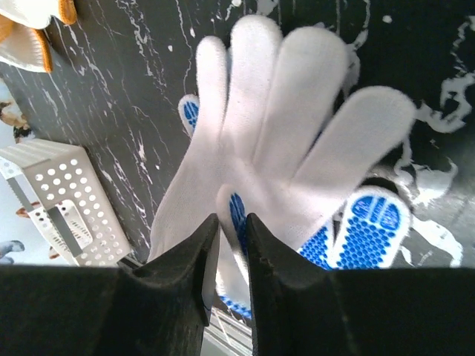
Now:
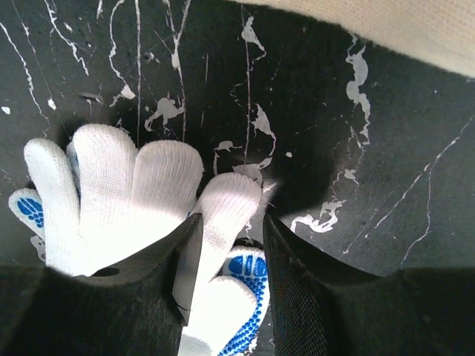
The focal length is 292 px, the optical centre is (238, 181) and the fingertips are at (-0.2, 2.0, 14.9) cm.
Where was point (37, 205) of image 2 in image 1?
[196, 110]
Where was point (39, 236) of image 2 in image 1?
[191, 143]
